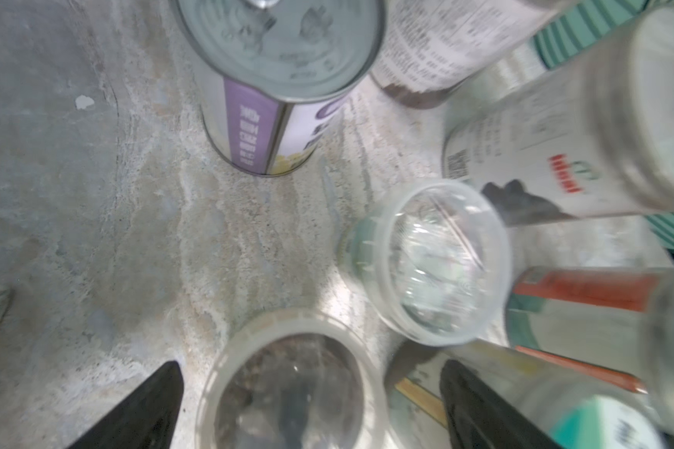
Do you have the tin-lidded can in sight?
Yes
